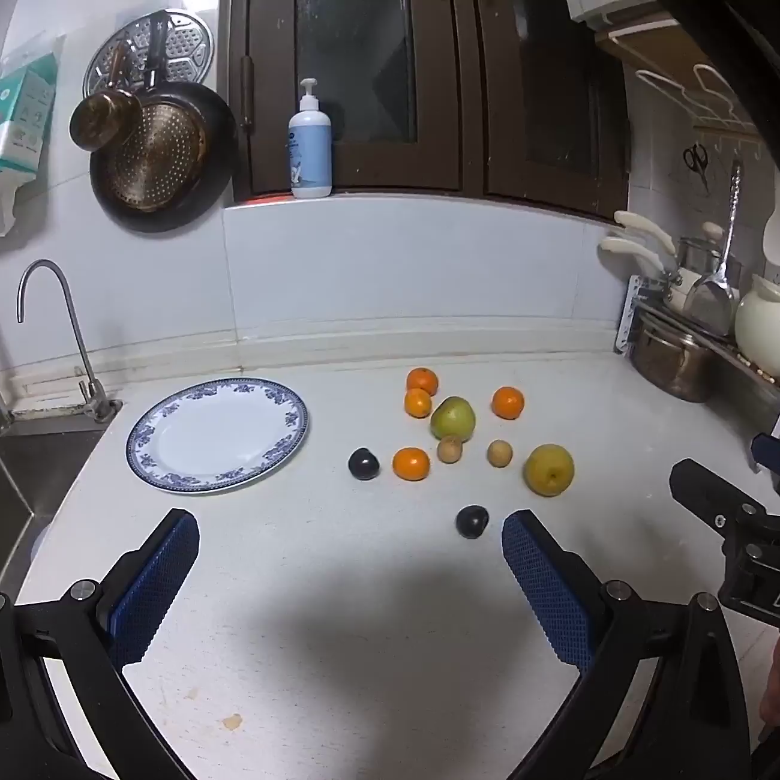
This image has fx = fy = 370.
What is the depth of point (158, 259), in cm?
45.9
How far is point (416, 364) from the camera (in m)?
0.555
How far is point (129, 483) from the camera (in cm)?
33.8
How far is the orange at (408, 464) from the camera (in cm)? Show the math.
True span ≈ 3.5 cm
Edge pixels: (392, 464), (429, 464)
Span in the image = 429 − 392 = 37 px
Distance = focal length × true span ÷ span in the image = 370 × 3.5 ÷ 37 = 35.0 cm
